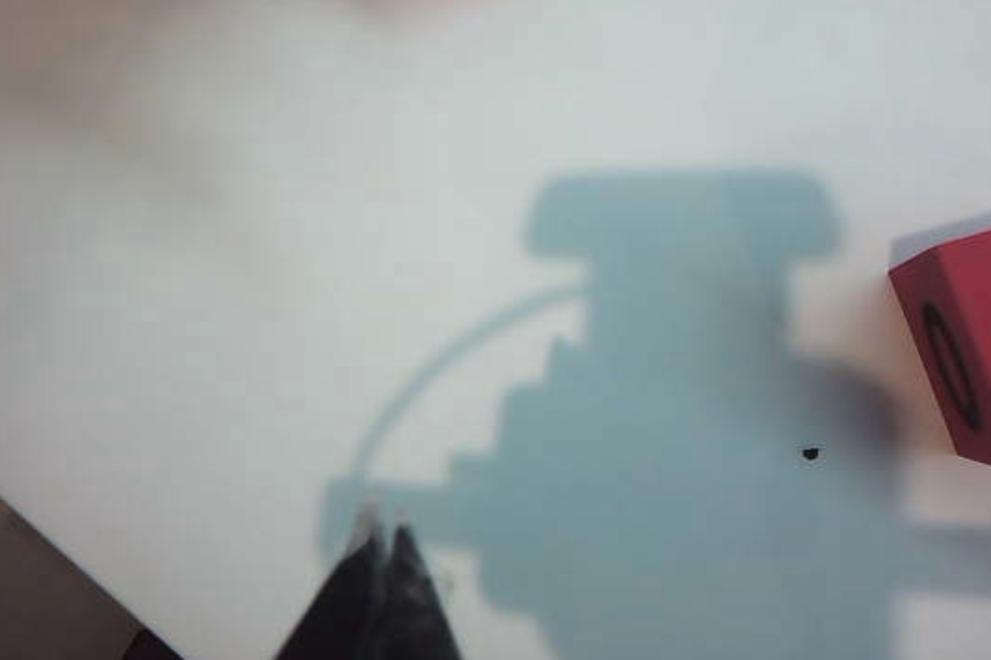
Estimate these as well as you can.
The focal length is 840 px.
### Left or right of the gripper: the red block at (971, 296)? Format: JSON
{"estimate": "right"}

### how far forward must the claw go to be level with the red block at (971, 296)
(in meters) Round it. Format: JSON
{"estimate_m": 0.08}

